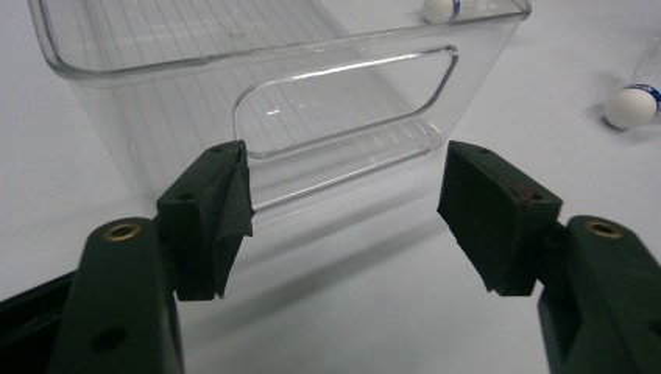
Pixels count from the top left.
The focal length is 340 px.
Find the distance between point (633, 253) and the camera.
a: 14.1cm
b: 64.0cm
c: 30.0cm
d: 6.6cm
d
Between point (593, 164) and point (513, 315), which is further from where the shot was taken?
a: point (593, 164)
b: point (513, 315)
a
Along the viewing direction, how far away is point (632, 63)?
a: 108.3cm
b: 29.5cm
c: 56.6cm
b
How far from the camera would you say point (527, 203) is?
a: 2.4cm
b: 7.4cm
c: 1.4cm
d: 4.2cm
b
